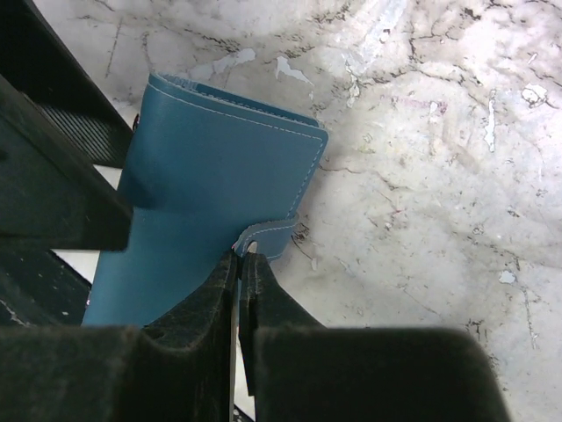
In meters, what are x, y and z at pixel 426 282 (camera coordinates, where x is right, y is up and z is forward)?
(0.066, -0.032, 0.175)

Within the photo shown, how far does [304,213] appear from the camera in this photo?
7.32 inches

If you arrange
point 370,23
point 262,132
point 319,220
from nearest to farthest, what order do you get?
point 262,132, point 370,23, point 319,220

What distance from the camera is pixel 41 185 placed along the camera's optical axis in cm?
8.7

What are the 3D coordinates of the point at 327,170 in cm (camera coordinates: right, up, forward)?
(2.1, 1.9, 17.8)

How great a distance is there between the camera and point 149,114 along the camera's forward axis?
116mm

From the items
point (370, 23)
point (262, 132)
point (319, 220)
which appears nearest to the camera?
point (262, 132)

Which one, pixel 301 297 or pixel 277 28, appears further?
pixel 301 297

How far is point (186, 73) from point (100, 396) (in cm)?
18.5

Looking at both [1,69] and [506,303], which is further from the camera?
[506,303]

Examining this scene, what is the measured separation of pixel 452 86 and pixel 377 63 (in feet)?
0.10

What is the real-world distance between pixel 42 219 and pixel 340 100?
12.7 centimetres

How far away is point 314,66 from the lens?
0.17 m

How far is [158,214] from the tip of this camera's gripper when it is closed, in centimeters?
3.8

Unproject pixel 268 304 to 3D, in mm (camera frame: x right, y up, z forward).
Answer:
(-3, -22, 90)

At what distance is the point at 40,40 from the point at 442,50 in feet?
0.50

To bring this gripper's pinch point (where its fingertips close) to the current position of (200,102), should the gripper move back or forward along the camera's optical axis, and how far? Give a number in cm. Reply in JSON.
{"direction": "back", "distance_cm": 3.4}

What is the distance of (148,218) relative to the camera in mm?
129

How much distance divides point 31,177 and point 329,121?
0.12 metres

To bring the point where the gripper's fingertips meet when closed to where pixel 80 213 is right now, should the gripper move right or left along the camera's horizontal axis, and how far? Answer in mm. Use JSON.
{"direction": "left", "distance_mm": 36}

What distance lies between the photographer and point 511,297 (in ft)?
0.54

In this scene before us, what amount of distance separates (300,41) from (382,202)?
0.264 ft

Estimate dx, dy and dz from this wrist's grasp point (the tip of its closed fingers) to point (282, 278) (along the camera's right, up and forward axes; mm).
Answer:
(15, -15, 48)

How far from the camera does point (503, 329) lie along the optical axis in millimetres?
169

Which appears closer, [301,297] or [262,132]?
[262,132]

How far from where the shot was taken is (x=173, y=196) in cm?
12.8

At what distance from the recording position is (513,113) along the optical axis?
0.15 m
